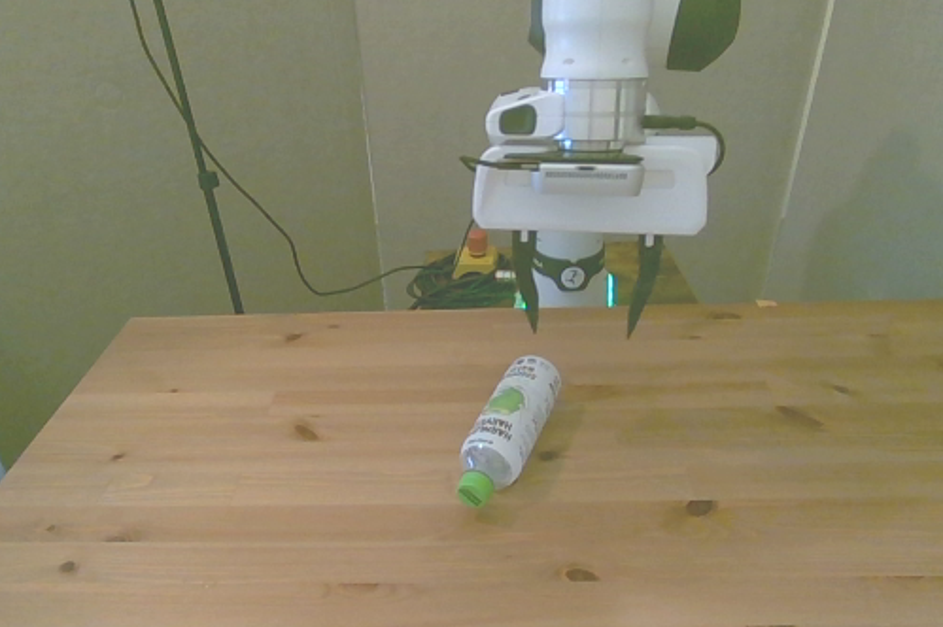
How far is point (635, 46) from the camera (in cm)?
55.5
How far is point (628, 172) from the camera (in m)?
0.598
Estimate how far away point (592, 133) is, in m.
0.566
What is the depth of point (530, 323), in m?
0.672
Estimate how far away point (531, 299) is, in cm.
66.3
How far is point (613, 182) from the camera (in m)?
0.604
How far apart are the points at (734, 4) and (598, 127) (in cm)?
16.8
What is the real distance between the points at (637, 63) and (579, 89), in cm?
4.9
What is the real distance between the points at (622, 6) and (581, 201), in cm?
14.7
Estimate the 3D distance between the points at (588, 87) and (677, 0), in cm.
12.7
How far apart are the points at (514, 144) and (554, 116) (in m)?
0.042
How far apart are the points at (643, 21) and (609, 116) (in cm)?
7.1
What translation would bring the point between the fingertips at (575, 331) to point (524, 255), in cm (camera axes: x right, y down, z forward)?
-4.9, -6.5, -2.8
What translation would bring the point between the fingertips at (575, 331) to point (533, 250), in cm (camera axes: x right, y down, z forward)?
-4.1, -7.0, -3.2
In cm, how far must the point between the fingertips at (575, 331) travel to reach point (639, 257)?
9.1
